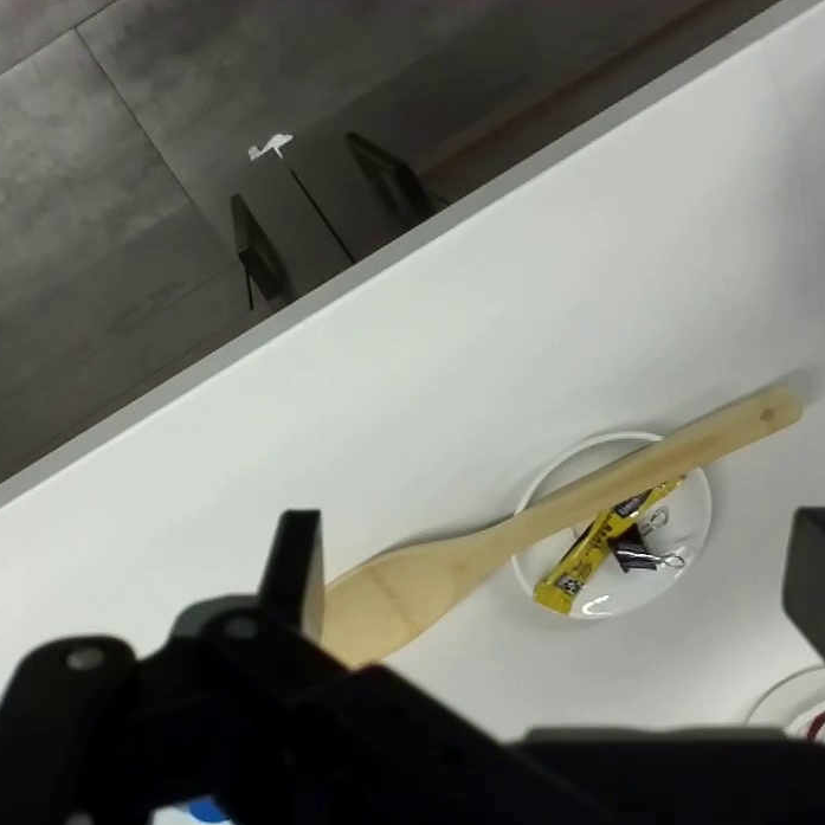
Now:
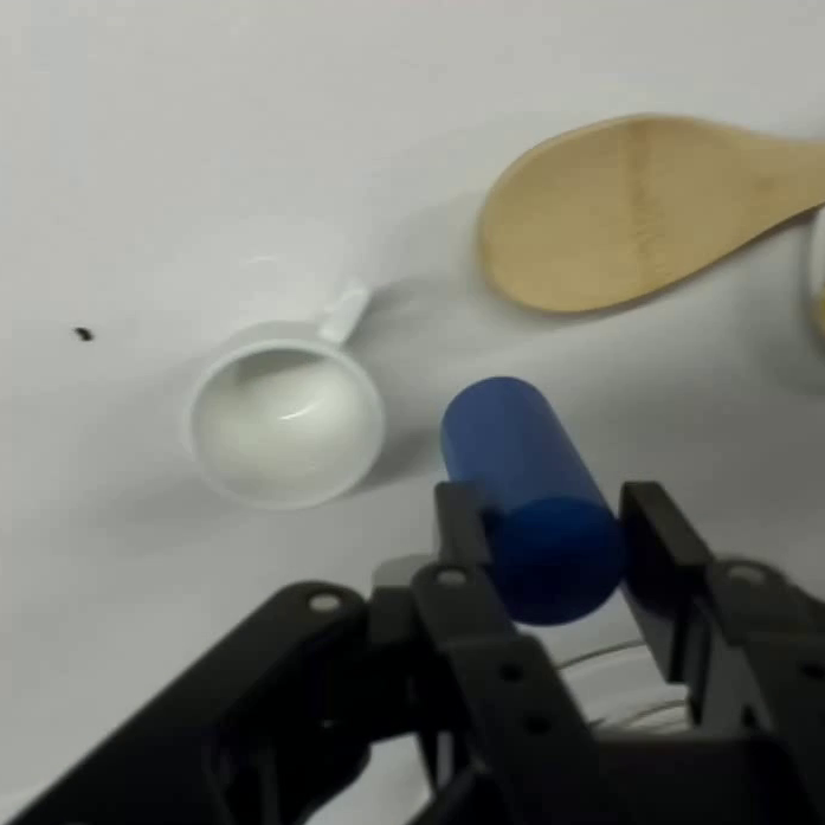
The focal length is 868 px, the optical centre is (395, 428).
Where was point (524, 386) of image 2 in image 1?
hidden
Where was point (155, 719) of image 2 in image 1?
on the gripper
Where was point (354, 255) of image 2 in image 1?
hidden
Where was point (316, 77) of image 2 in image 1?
[190, 575]
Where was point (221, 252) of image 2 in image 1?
hidden
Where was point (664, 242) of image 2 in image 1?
[415, 609]
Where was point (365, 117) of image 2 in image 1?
[224, 584]
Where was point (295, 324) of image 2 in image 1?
hidden
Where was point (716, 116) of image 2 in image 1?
[431, 519]
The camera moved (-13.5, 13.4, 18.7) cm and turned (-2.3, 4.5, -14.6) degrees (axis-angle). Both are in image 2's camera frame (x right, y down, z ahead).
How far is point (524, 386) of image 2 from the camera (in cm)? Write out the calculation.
Match in image 1: hidden, so can't triangulate
Depth by eye ≈ 20.1 cm
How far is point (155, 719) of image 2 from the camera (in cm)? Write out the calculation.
Match in image 1: it moves with the camera, so can't triangulate
Depth by eye ≈ 9.7 cm
